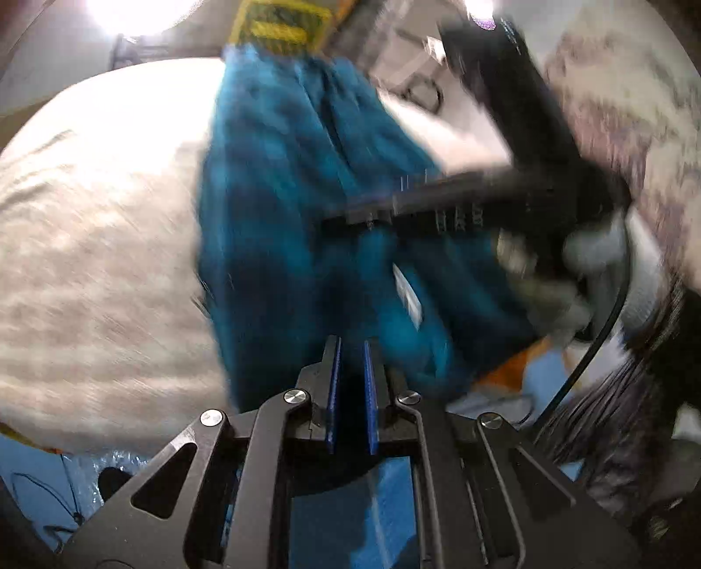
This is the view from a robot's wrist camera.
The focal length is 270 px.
**Question:** Find the distance between the white tag @ (408, 298) and the camera.
**Answer:** 14.9 cm

**Question:** Not the pixel distance, the real one: how far is the white tag @ (408, 298) from the spot at pixel (139, 350)?
**Answer:** 15.5 cm

**Question:** I'm trying to figure out if the spot at pixel (417, 418) or the spot at pixel (261, 211) is closer to the camera. Which?
**Answer:** the spot at pixel (417, 418)

**Question:** Determine the distance from the spot at pixel (417, 418) to the spot at pixel (261, 211).
**Answer:** 14.2 cm

**Question:** From where this photo was taken, how far away is the spot at pixel (154, 191)?
**Answer:** 16.7 cm

